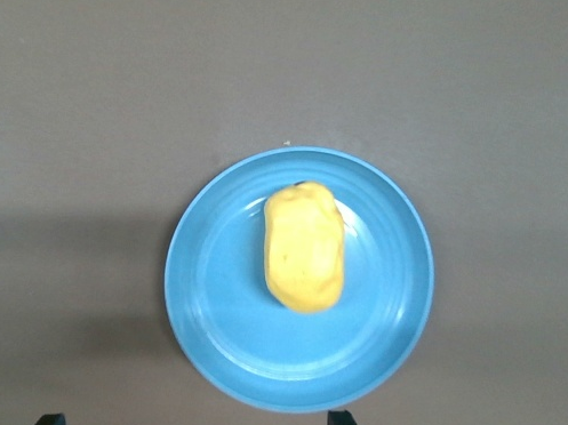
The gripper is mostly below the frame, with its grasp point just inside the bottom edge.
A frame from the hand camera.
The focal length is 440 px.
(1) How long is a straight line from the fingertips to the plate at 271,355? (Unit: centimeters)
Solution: 18.6 cm
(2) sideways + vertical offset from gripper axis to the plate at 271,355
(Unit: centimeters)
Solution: 4.7 cm right, 3.5 cm down
